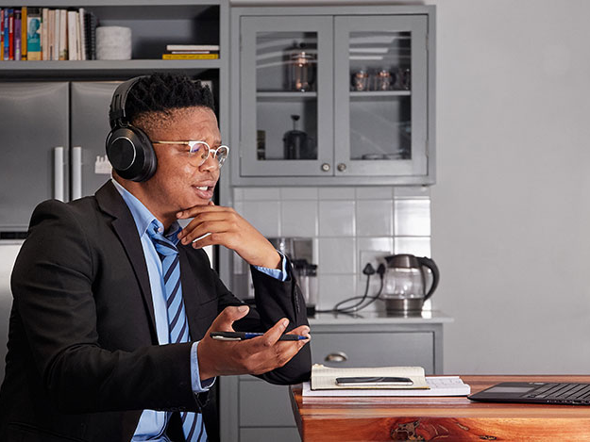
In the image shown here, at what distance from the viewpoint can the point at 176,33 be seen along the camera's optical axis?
11.7 ft

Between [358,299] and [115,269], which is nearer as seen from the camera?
[115,269]

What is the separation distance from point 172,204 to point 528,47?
2548 millimetres

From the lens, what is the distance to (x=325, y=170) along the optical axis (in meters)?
3.28

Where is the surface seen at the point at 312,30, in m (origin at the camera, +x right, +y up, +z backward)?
(0.08, 0.80, -3.29)

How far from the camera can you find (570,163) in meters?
3.65

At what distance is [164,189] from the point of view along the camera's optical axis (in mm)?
1603

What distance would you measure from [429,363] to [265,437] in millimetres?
713

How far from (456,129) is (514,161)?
1.02ft

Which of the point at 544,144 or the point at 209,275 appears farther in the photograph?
the point at 544,144

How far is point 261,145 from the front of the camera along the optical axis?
3276 millimetres

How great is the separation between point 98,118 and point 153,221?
160 cm

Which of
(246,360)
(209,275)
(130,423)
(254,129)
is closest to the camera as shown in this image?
(246,360)

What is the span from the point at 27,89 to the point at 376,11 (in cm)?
146

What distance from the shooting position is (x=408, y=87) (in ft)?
10.8

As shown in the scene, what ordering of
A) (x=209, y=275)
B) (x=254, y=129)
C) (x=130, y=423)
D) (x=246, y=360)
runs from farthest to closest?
(x=254, y=129)
(x=209, y=275)
(x=130, y=423)
(x=246, y=360)

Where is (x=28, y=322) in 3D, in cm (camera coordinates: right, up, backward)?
(-46, -18, -135)

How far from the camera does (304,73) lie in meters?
3.31

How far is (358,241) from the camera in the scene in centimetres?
359

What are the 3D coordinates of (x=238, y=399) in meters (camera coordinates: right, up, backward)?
(-0.22, -0.71, -3.09)

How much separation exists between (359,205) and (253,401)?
3.41ft

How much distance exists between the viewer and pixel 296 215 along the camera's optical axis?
3577 mm
